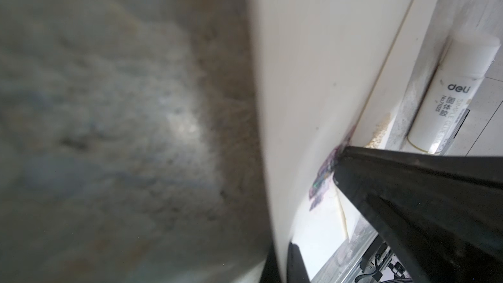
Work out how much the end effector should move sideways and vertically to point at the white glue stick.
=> Right 12.6 centimetres; up 6.9 centimetres
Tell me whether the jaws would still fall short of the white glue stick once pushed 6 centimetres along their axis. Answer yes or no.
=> Yes
